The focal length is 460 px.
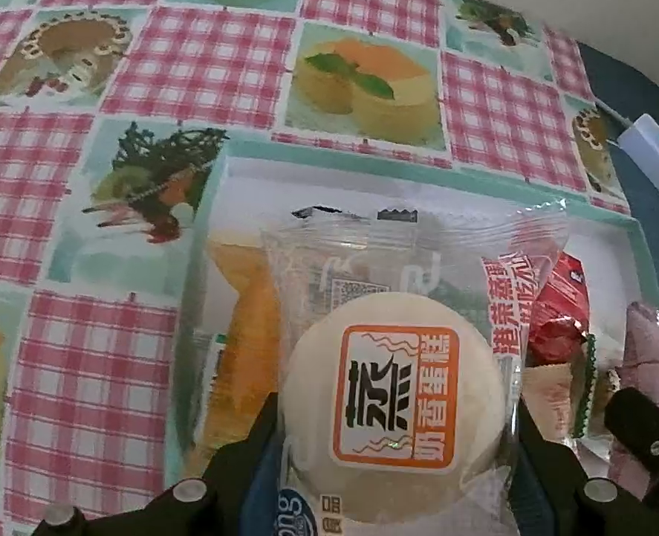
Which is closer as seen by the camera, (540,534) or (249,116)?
(540,534)

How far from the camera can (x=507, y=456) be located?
0.296ft

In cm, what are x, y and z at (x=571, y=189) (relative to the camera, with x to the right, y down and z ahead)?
(18.6, -6.3, 31.6)

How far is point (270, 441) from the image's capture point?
0.313ft

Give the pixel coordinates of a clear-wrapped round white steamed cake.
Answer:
(393, 394)

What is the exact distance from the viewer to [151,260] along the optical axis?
23.5 centimetres

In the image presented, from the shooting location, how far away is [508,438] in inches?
3.57

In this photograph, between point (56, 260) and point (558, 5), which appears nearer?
point (56, 260)

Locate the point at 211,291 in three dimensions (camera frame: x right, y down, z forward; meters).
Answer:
(-0.061, 0.011, 0.231)

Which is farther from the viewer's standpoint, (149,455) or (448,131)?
(448,131)

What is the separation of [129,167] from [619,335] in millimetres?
330

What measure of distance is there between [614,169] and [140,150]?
0.384m

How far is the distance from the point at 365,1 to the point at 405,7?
3.7 cm

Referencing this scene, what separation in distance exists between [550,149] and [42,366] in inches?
15.11

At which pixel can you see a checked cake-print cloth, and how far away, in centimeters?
[44,193], 23.9 centimeters

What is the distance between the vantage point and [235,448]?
0.301ft

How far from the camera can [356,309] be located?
0.097 meters

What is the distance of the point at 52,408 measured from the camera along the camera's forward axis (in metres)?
0.191

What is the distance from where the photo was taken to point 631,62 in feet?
1.450
